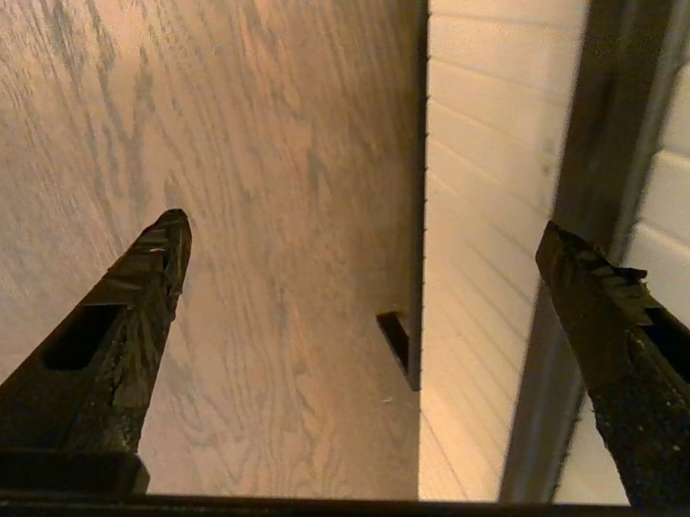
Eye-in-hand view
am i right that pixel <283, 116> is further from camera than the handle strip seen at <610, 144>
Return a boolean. true
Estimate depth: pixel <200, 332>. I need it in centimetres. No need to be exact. 44cm
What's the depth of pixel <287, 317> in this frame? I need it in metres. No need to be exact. 0.46m
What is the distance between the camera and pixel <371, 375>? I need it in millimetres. 536mm
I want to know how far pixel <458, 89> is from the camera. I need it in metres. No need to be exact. 0.23m
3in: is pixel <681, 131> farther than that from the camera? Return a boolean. true
